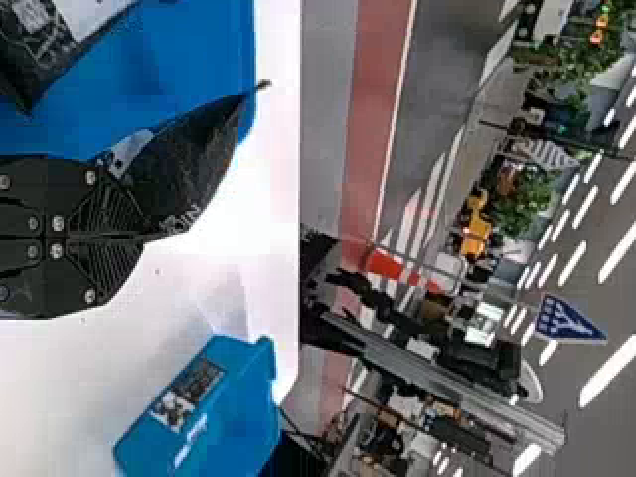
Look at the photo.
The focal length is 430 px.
Q1. What's the camera-distance offset of the point at (x=452, y=90) beyond the point at (x=78, y=446)? Measure in metres.
A1. 4.70 m

Q2. distance from camera to the sticker at (x=187, y=394)? Measure in metres.
A2. 0.49 m

Q3. I want to know how far the point at (x=585, y=380) is from the camera. Measure in metres.
A3. 5.72 m

Q4. Relative to the camera, is the point at (x=527, y=28) nearer than the point at (x=442, y=374)? Reply YES or NO.
A4. NO

Q5. Calculate the distance from the point at (x=78, y=446) to the sticker at (x=187, y=394). Measure in metres.
A5. 0.12 m

Q6. So how far away from us is the point at (x=58, y=146) in this picture? Measure in metres.
A6. 0.27 m

